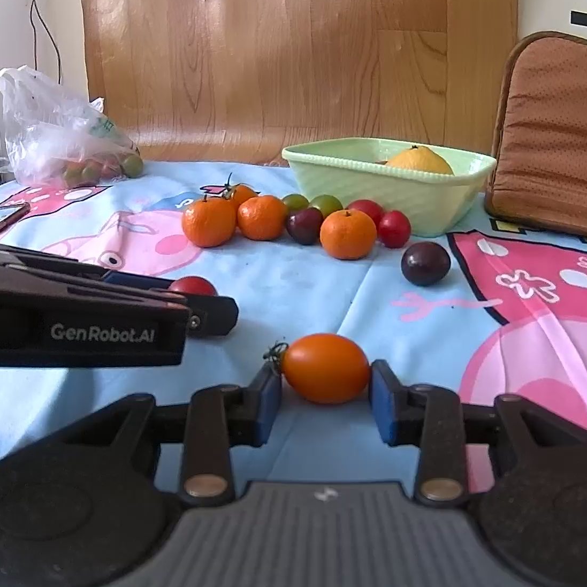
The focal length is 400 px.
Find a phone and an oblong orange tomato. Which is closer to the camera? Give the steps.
Phone: at (1, 218), depth ~ 35.9 cm
Oblong orange tomato: at (326, 367), depth ~ 13.5 cm
Depths: 13.5 < 35.9
Closer to the camera: oblong orange tomato
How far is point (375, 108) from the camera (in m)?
0.516
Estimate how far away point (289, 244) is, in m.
0.295
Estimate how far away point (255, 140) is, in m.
0.597
